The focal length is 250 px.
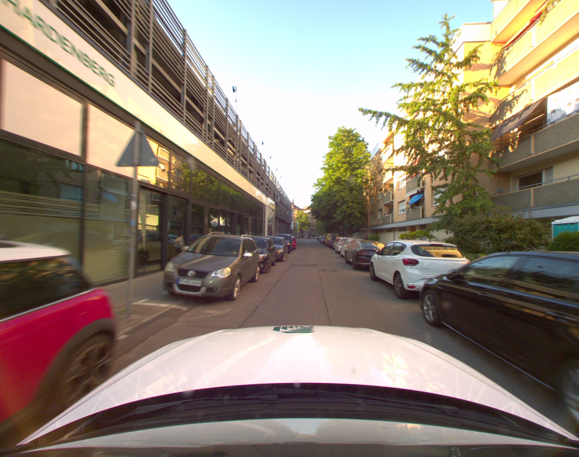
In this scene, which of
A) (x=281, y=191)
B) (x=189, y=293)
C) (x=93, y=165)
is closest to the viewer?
(x=189, y=293)

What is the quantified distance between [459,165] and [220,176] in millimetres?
13802

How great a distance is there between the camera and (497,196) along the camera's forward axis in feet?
49.8

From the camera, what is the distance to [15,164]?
630 inches

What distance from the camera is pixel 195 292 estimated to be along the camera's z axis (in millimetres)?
5281

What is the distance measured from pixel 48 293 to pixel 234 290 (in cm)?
395

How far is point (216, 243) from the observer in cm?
748

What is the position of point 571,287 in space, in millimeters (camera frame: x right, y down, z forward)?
(2539, 527, 2240)

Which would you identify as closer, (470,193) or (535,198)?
(535,198)

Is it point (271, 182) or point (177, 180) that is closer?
point (271, 182)

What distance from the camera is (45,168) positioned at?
1726 cm

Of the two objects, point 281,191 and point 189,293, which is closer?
point 189,293

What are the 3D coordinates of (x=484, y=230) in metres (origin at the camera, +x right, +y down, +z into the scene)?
(7.78, 0.10, 9.97)

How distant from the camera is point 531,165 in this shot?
47.0 ft

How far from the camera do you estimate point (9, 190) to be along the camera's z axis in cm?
1601

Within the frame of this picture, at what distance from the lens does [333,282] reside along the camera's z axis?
331 inches

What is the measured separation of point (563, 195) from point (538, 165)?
12.3 feet

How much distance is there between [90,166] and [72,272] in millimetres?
5171

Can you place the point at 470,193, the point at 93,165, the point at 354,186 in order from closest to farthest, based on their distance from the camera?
the point at 93,165 < the point at 470,193 < the point at 354,186

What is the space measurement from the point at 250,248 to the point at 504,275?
591cm

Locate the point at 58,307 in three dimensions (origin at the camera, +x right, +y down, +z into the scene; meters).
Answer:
(-1.86, 0.63, 2.02)

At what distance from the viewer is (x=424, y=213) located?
2141 cm

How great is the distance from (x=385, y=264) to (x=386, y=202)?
26.3 metres
